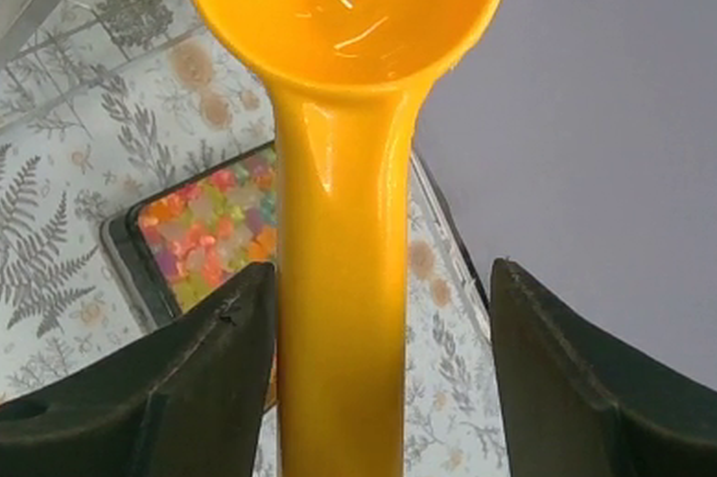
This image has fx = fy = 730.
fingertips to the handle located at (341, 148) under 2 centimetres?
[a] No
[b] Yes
a

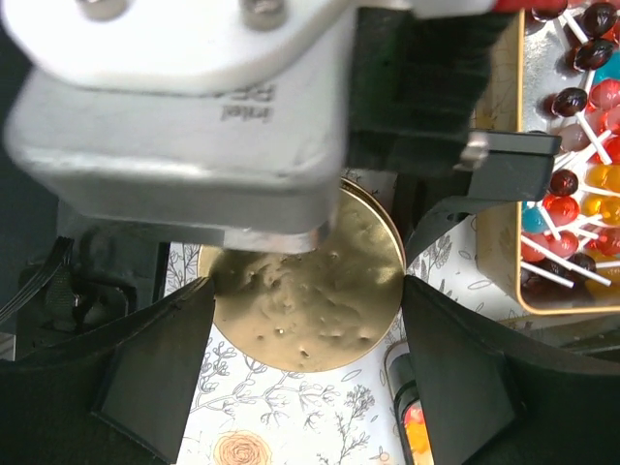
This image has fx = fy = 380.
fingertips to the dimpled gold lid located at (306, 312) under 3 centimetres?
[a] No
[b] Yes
b

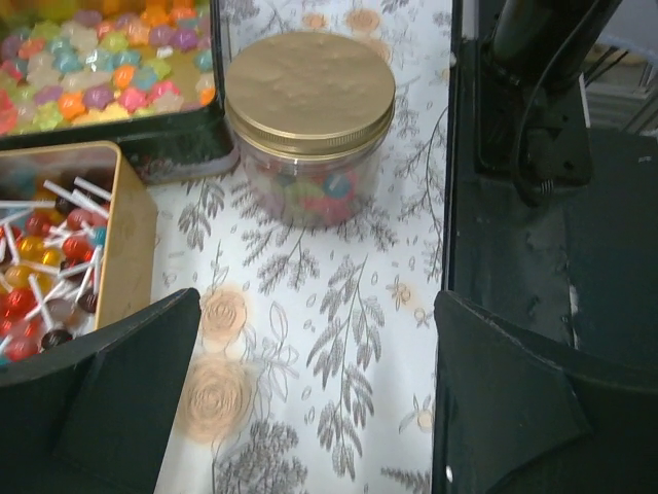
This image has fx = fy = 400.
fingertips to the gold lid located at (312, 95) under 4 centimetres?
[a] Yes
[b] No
b

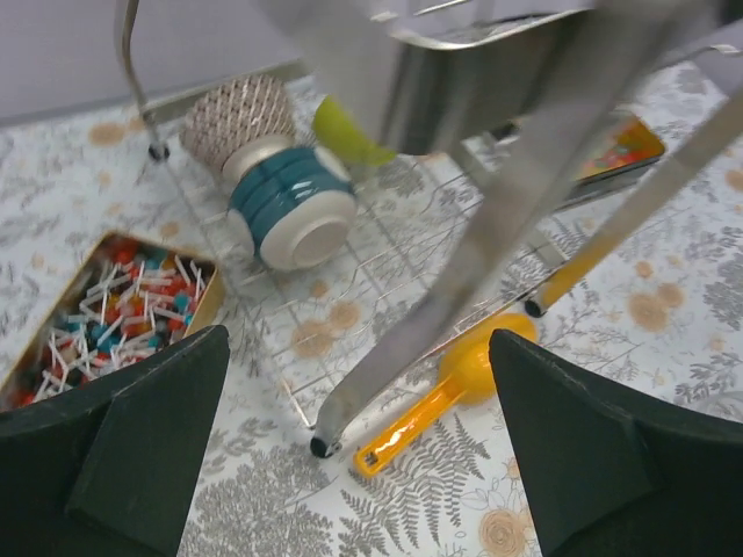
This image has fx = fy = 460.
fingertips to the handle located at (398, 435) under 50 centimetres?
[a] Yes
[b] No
a

